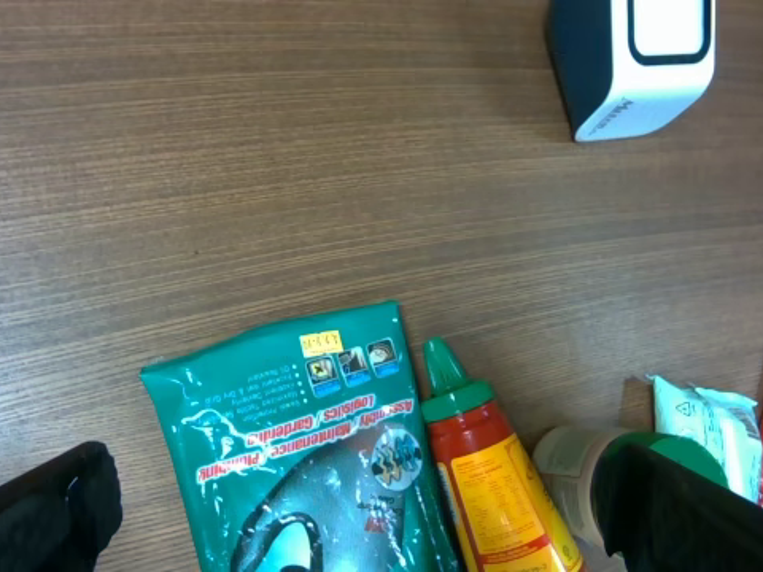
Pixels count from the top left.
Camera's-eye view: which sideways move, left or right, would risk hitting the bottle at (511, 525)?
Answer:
right
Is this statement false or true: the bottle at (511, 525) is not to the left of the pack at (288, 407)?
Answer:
true
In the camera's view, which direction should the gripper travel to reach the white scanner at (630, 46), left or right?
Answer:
right
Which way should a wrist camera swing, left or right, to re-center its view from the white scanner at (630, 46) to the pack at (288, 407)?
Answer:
left
